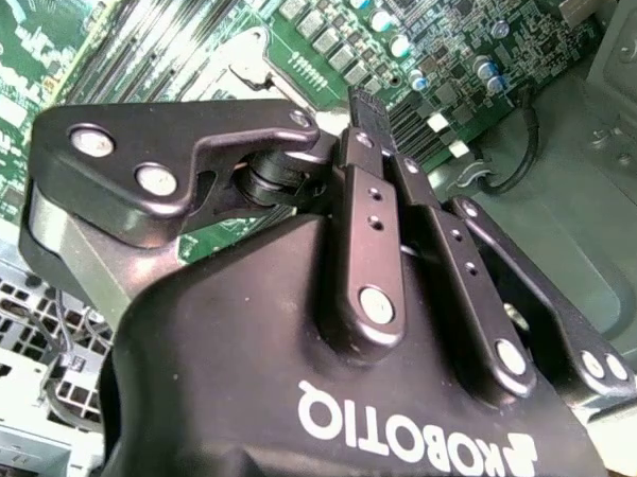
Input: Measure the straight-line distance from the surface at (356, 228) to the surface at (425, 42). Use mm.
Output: About 158 millimetres apart.
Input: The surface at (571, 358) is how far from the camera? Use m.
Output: Depth: 0.080 metres.
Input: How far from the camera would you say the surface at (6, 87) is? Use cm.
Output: About 20.1 centimetres.
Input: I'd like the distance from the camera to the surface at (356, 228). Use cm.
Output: I'd estimate 7.5 centimetres.
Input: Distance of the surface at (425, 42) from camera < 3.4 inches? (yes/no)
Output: No
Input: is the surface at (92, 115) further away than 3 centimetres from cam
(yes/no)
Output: Yes
